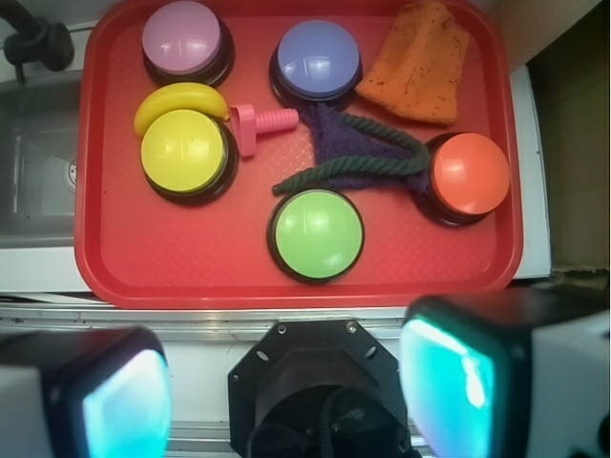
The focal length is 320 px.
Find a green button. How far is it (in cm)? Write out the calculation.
Pixel: (316, 235)
Edges: (267, 236), (364, 236)
Size in pixels = 364 - 267 = 97 px
Real size: about 8.3 cm
Depth = focal length * real size / size in pixels = 320 * 8.3 / 97 = 27.4 cm
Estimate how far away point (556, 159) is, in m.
0.303
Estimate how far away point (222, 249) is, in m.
0.299
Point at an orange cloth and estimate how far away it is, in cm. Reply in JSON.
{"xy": [418, 62], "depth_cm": 26.3}
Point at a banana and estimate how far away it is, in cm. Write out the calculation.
Pixel: (182, 99)
Edges: (136, 113), (222, 98)
Size in pixels = sqrt((222 - 136)^2 + (113 - 98)^2) = 87 px
Real size: about 8.2 cm
Depth = focal length * real size / size in pixels = 320 * 8.2 / 87 = 30.2 cm
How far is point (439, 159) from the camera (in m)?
0.264
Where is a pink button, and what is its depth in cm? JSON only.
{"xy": [184, 39], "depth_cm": 27.7}
